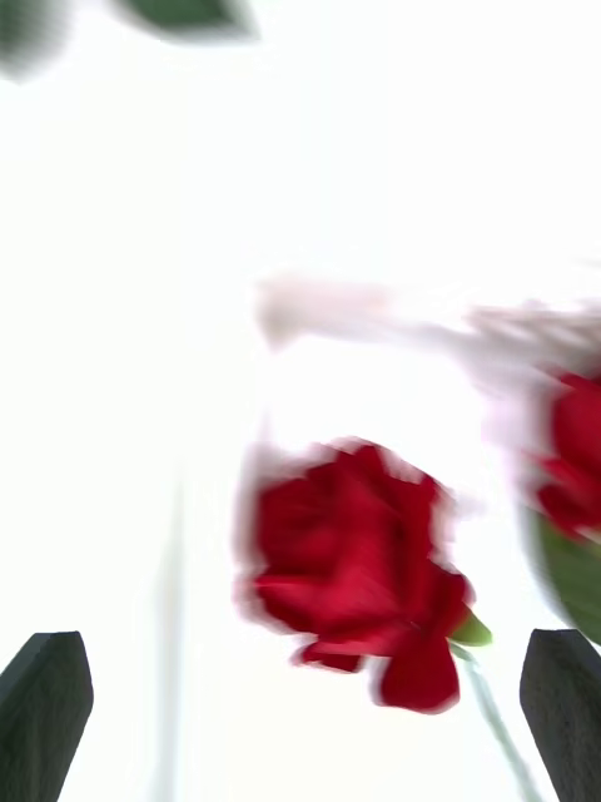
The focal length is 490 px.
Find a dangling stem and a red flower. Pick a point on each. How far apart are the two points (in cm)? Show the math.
Dangling stem: at (487, 706), depth ≈ 25.0 cm
Red flower: at (575, 494), depth ≈ 21.7 cm
Offset across the image ≈ 11.8 cm
Depth offset = 25.0 - 21.7 = 3.3 cm
Straight-line distance = √(offset across the image² + depth offset²) = √(11.8² + 3.3²) = 12.3 cm
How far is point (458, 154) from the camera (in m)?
0.209
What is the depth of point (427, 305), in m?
0.218
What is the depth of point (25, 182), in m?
0.205
